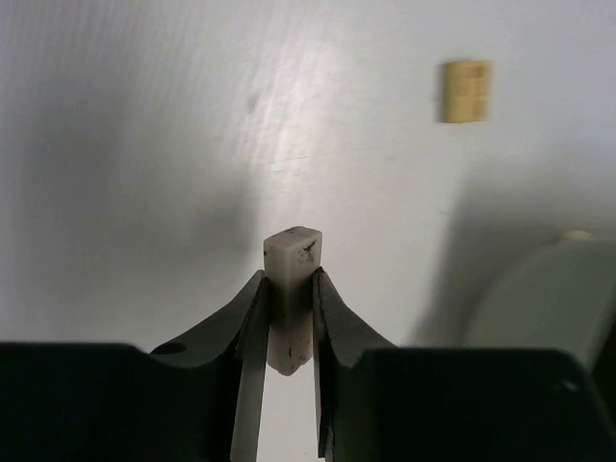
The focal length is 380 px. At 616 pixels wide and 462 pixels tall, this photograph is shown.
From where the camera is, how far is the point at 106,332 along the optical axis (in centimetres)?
20.9

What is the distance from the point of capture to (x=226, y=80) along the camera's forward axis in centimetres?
18.4

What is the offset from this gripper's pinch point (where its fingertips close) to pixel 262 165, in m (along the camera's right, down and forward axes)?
(-0.018, -0.055, 0.053)

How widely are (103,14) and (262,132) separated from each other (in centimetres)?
8.5

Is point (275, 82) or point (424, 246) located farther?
point (424, 246)

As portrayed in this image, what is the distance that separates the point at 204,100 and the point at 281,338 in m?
0.121

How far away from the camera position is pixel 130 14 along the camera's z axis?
166 mm

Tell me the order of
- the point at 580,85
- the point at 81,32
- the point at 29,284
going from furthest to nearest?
1. the point at 580,85
2. the point at 29,284
3. the point at 81,32

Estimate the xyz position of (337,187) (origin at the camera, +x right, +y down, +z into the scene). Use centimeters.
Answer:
(1.7, -2.9, 21.7)

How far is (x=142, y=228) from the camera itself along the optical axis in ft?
0.644

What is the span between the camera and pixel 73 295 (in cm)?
19.8

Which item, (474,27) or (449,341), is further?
(449,341)

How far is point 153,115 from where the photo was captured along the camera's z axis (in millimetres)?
181

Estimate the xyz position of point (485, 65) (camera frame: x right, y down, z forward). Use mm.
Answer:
(97, -94, 205)

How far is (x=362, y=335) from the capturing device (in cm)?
8.5

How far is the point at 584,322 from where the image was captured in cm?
17.9

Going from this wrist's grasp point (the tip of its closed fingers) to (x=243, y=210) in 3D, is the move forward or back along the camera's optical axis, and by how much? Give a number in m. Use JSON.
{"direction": "forward", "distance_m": 0.058}

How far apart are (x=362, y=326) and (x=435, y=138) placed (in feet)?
0.548

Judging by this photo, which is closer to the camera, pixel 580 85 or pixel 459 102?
pixel 459 102

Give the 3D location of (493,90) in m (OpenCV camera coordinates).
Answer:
(0.111, -0.087, 0.223)

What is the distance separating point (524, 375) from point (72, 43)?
0.668 feet

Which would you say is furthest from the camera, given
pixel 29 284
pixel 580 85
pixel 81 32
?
pixel 580 85

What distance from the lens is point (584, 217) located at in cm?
27.5

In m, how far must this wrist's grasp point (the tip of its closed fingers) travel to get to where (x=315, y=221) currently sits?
0.076

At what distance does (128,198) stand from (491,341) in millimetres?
226

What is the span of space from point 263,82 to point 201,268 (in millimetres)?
105

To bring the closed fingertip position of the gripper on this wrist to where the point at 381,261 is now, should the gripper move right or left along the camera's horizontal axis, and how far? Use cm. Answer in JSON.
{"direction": "right", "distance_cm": 5.3}
